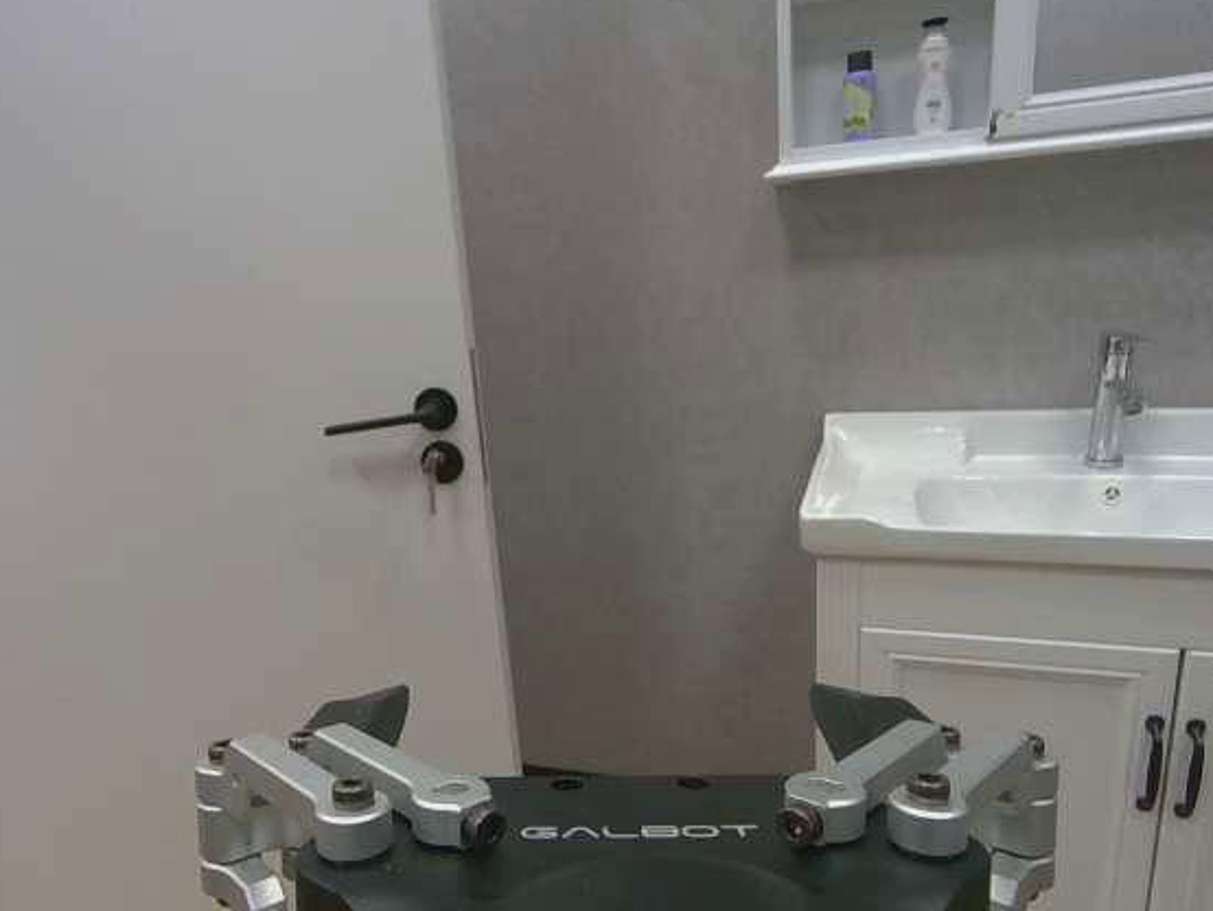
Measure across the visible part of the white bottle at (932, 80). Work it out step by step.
Physical span ≈ 14.8 cm
Edges: (932, 18), (932, 132)
Span in the image = 132 - 18 = 114 px
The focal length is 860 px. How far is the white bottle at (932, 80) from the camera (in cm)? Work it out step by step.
Distance = focal length · physical span / span in the image = 860 · 14.8 / 114 = 111.6 cm
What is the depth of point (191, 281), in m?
1.006
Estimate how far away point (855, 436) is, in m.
1.360
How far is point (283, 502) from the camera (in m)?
1.070
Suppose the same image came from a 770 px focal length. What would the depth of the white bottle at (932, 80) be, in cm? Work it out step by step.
Distance = focal length · physical span / span in the image = 770 · 14.8 / 114 = 100.0 cm
